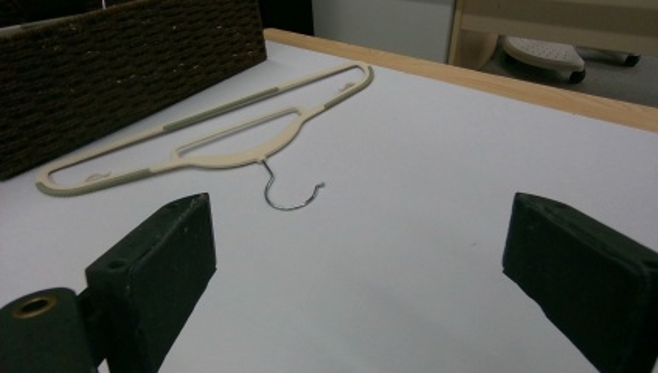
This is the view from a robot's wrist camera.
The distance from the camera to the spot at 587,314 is 7.1 centimeters.
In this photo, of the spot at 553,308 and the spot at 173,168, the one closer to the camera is the spot at 553,308.
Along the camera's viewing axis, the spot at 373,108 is 39.5 centimeters out.
